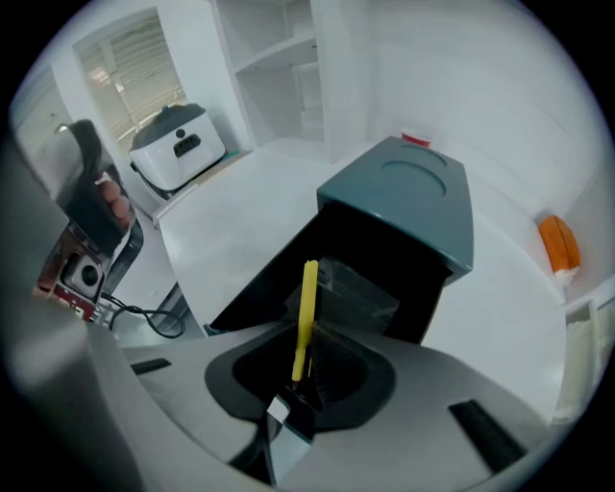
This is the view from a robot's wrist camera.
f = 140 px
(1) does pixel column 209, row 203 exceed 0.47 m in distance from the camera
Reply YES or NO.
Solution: NO.
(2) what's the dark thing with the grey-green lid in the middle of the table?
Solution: an open box or bin
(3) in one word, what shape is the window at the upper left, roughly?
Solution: rectangular
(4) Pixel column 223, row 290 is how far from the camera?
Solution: 0.162 m.
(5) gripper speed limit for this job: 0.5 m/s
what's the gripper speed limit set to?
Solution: 0.5 m/s
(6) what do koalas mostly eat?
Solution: koalas mostly eat eucalyptus leaves.
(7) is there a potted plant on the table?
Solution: no, there isn't
